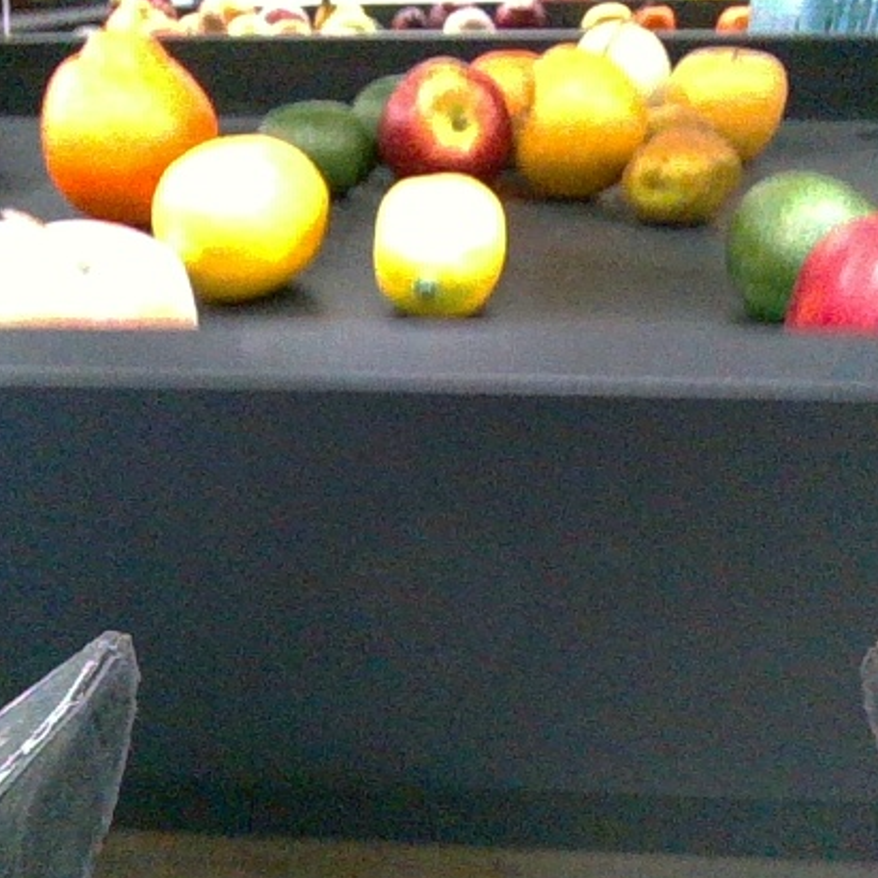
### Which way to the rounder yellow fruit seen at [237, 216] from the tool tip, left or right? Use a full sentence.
To bring the tool in line with the rounder yellow fruit seen at [237, 216], nudge it left.

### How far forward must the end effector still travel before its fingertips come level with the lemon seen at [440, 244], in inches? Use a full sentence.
The approach-axis offset between the TCP and the lemon seen at [440, 244] is 10.8 inches.

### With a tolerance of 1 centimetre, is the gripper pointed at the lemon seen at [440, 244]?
No.

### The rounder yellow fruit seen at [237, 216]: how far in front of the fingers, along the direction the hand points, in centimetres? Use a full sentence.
The rounder yellow fruit seen at [237, 216] lies ahead of the gripper tips, along the gripper axis, by 28.9 centimetres.

